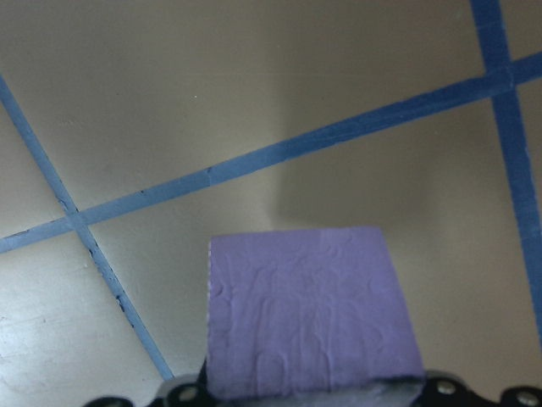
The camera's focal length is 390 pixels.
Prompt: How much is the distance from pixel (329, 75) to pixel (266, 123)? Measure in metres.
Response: Approx. 0.038m.

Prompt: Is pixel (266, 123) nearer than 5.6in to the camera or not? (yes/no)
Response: No.

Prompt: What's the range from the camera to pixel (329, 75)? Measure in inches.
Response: Approx. 7.0in.

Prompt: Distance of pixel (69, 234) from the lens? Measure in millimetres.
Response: Approx. 251mm.

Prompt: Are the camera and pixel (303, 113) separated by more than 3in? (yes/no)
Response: Yes.

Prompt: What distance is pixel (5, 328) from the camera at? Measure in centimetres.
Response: Approx. 30.5cm.

